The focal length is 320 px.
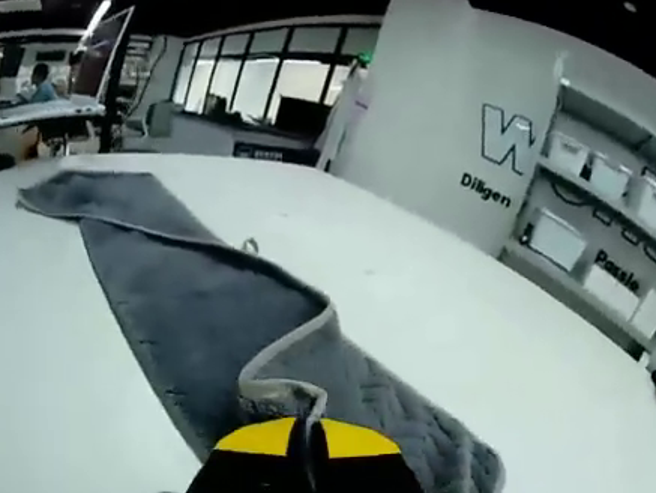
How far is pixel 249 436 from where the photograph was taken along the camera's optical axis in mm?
87

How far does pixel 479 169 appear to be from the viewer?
234.3 centimetres

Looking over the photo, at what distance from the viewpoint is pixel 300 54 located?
4004 millimetres

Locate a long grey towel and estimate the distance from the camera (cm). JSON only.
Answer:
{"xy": [195, 304], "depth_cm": 23.8}

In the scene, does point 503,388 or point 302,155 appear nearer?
point 503,388

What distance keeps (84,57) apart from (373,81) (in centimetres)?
252.8

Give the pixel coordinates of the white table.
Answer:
[12,397]

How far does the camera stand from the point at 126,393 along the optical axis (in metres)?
0.157

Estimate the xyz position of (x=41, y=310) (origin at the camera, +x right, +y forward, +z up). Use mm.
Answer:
(-235, 178, -47)

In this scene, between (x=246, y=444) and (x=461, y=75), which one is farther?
(x=461, y=75)

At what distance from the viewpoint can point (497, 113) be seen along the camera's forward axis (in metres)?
2.177

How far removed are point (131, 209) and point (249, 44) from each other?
18.337 feet

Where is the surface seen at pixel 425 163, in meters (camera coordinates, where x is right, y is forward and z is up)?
(0.840, 2.577, 0.720)

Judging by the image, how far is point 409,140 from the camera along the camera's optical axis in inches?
102.68

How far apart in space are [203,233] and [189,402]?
0.802ft

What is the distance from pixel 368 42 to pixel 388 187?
6.864ft

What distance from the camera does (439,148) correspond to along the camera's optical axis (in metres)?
2.495

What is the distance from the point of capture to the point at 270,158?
2568 millimetres

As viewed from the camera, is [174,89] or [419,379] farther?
[174,89]
